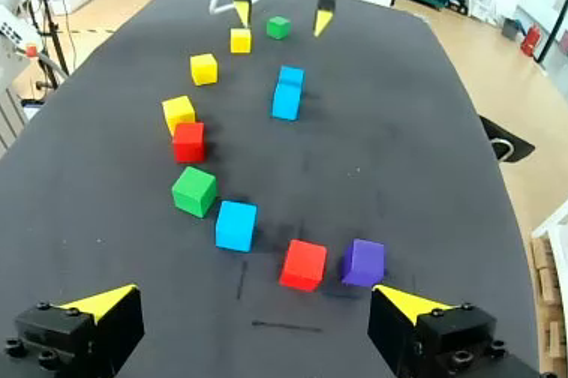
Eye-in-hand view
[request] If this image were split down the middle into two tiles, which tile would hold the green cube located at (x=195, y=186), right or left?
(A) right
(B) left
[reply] B
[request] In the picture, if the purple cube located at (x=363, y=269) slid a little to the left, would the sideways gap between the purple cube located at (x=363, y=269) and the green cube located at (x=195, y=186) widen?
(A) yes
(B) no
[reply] B
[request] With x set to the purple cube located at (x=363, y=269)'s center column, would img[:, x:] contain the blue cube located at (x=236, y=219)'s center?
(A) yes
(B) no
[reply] B
